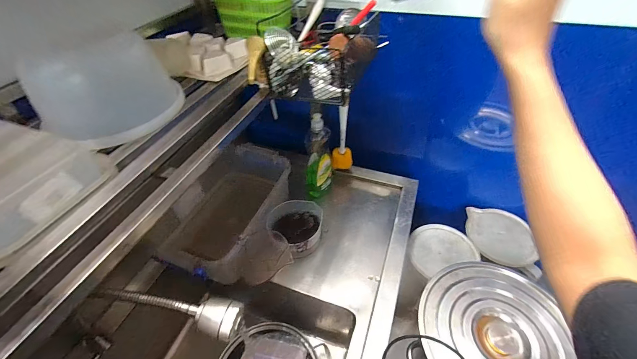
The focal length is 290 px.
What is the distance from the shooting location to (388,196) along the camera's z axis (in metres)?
0.89

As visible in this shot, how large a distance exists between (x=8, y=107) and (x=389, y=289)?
782 mm

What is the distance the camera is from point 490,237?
90.4 cm

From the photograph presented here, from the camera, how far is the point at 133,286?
27.68 inches

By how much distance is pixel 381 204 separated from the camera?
87.2 centimetres

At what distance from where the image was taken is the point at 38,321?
0.829 feet

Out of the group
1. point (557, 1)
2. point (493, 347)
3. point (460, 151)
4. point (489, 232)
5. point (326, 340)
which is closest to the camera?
point (557, 1)

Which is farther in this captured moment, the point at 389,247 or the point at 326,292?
the point at 389,247

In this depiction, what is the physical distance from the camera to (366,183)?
3.073 ft

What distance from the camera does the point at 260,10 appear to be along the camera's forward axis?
643 mm

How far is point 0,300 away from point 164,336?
66.1cm

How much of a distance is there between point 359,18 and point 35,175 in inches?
21.34

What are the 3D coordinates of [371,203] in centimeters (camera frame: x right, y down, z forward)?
(16.2, 7.3, 88.1)

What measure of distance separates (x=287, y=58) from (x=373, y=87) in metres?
0.62

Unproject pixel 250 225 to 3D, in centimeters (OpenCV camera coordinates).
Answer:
(-16.2, 11.1, 69.5)

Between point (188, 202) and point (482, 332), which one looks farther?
point (188, 202)

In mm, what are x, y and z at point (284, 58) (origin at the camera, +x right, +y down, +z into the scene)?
(-58, -204, 490)

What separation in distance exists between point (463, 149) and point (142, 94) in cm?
94.7

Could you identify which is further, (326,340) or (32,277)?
(326,340)

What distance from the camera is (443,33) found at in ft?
2.85

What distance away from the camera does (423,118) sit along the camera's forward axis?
1037 mm

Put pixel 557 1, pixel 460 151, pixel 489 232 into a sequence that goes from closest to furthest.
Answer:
pixel 557 1 → pixel 489 232 → pixel 460 151

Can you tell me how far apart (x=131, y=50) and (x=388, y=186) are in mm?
726
